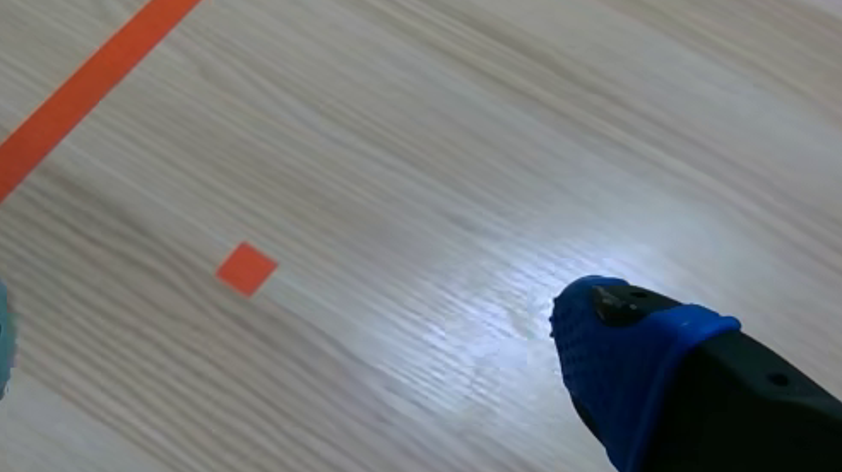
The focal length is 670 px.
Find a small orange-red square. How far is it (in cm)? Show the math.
Location: (245, 269)
Edge pixels: (231, 288), (261, 249)
Apparent span = sqrt((261 - 231)^2 + (288 - 249)^2) = 49 px
Physical span: about 2.2 cm
Depth = focal length * physical span / apparent span = 670 * 2.2 / 49 = 30.1 cm
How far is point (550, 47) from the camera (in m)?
0.365
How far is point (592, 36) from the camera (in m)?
0.372
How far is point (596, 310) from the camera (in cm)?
9.9
